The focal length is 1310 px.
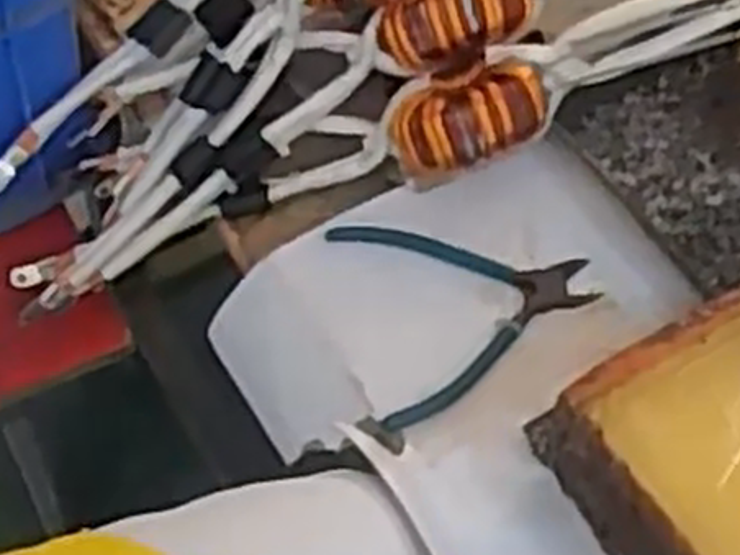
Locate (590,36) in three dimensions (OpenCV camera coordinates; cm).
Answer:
(12.6, -13.8, 75.5)

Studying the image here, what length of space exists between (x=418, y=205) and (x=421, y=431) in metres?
0.148

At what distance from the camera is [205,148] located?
764 mm

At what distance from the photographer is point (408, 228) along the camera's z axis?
2.443 ft

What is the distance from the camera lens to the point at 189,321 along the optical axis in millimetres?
1522

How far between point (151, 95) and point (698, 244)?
339 mm

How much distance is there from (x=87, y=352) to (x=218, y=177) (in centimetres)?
13.1

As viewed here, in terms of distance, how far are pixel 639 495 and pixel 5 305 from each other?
406mm

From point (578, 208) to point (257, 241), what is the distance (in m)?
0.188

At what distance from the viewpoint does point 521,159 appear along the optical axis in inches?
30.27

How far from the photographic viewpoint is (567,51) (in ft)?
2.458

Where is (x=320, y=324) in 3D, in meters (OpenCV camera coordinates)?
(-0.028, 0.026, 0.730)

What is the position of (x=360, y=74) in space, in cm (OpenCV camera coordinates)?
(-0.6, -12.0, 77.4)

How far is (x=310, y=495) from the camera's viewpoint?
616mm

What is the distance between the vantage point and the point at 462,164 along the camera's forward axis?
0.754 m

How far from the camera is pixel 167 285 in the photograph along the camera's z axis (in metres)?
1.518

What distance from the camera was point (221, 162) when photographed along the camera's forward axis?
0.761 m

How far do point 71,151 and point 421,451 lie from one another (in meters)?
0.299
